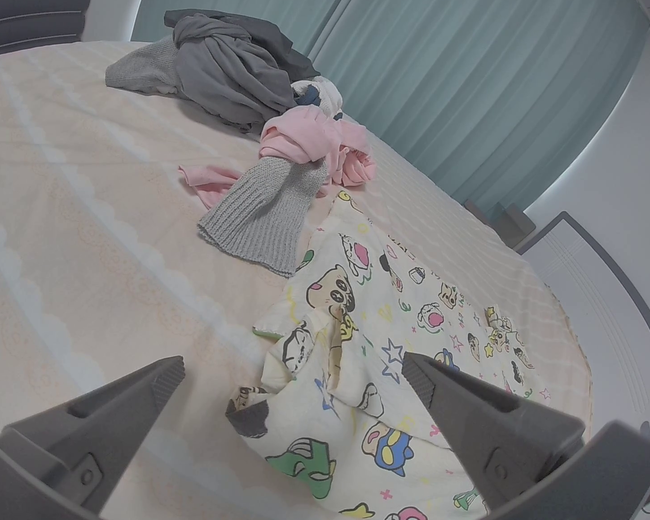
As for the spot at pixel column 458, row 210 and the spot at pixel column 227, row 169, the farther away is the spot at pixel column 458, row 210.
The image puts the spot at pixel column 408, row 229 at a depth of 439 mm.
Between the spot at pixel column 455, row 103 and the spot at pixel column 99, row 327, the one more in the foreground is the spot at pixel column 99, row 327.
